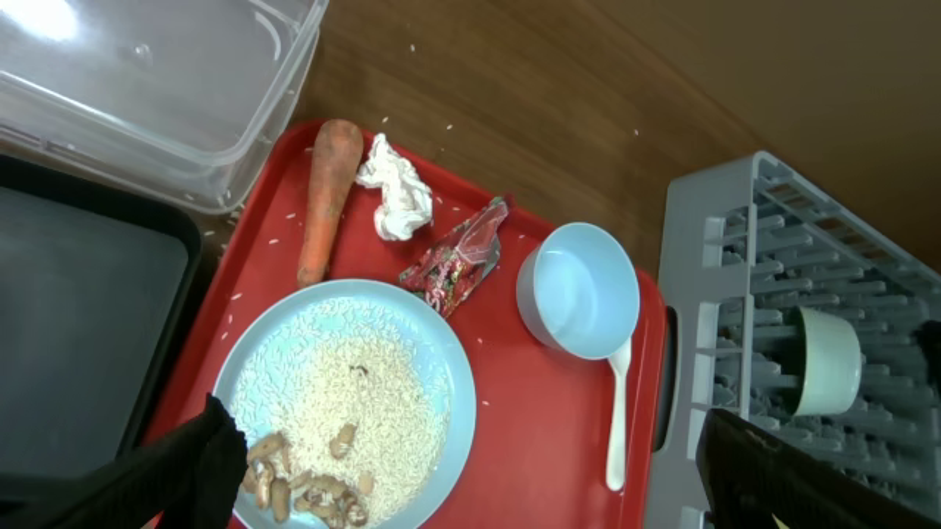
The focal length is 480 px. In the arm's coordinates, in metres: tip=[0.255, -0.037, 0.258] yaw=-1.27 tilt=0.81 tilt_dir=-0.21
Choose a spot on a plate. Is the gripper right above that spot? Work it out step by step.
Plate: at (338, 306)
Going straight down, the gripper lands at: (291, 393)
Offset right in the image ≈ 0.028 m
Offset up in the image ≈ 0.063 m
Image right, in the arm's axes = (cos(yaw), sin(yaw)) = (cos(-1.27), sin(-1.27)) = (0.296, -0.955)
Image up, in the arm's axes = (-sin(yaw), cos(yaw)) = (0.955, 0.296)
Move = offset right · image right + offset up · image up = 0.028 · (0.296, -0.955) + 0.063 · (0.955, 0.296) = (0.068, -0.008) m
Goal = tip + move = (0.255, -0.037) + (0.068, -0.008) = (0.323, -0.045) m
Distance to move = √(0.068² + (-0.008)²) = 0.068 m
Lined up (within 0.02 m)? 0.068 ≥ 0.02, so no
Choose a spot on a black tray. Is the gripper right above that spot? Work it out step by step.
Black tray: at (99, 244)
Going straight down, the gripper lands at: (291, 393)
Offset right in the image ≈ -0.122 m
Offset up in the image ≈ 0.090 m
Image right, in the arm's axes = (cos(yaw), sin(yaw)) = (cos(-1.27), sin(-1.27)) = (0.296, -0.955)
Image up, in the arm's axes = (-sin(yaw), cos(yaw)) = (0.955, 0.296)
Move = offset right · image right + offset up · image up = -0.122 · (0.296, -0.955) + 0.090 · (0.955, 0.296) = (0.050, 0.143) m
Goal = tip + move = (0.255, -0.037) + (0.050, 0.143) = (0.305, 0.106) m
Distance to move = √(0.050² + 0.143²) = 0.151 m
Lined up (within 0.02 m)? 0.151 ≥ 0.02, so no
